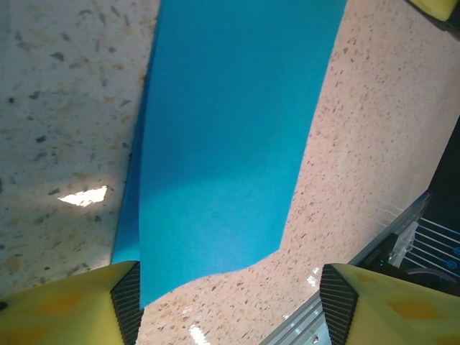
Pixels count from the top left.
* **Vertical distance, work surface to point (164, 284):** 0mm
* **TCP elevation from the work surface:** 36mm
